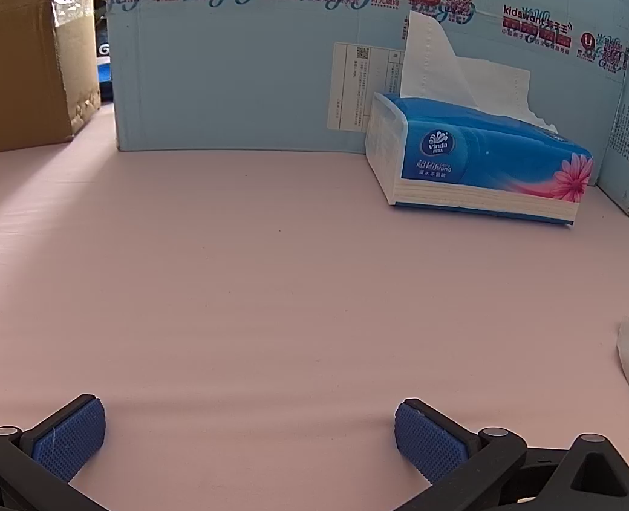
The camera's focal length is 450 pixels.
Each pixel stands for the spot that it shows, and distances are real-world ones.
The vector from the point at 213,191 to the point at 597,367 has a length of 261 millimetres.
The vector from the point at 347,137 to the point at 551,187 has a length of 174 millimetres.
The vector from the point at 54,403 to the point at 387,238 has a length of 201 millimetres.
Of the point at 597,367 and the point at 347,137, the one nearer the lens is the point at 597,367.
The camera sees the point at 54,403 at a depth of 143 millimetres.
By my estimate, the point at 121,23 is 303 millimetres from the camera.
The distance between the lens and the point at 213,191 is 306 millimetres.
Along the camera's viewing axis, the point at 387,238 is 270 millimetres out.
